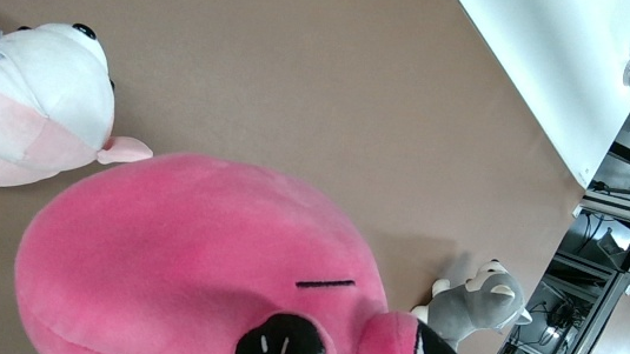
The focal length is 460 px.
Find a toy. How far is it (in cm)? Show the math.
Position in the image: (181, 274)
Edges: (14, 280), (386, 304)
Apparent span = √((386 − 14)² + (304 − 280)²) = 373 px
Real span ≈ 15.9 cm
Distance from the camera = focal length × real span ÷ apparent span = 460 × 15.9 ÷ 373 = 19.6 cm
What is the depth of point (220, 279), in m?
0.191
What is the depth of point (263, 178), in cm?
22.2
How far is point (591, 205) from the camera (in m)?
1.214
